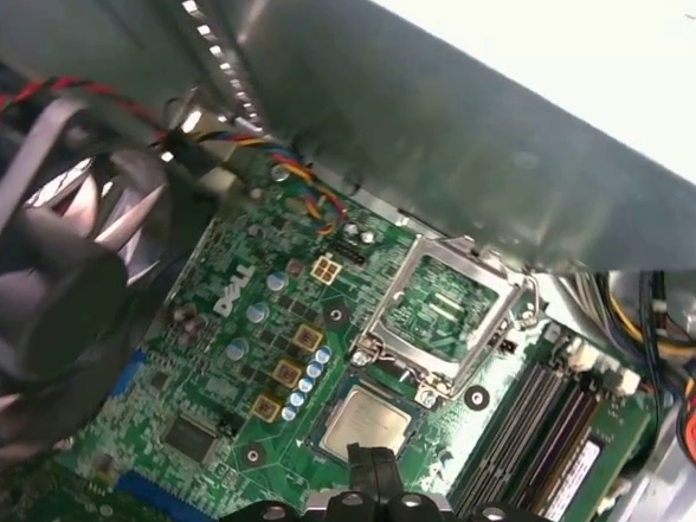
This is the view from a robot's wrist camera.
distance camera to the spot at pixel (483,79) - 8.0 cm
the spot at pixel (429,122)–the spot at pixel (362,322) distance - 12.2 cm
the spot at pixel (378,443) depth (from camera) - 20.6 cm
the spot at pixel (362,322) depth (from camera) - 21.6 cm
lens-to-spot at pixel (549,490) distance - 20.1 cm
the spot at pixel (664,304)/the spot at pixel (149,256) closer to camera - the spot at pixel (149,256)
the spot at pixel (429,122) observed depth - 11.0 cm
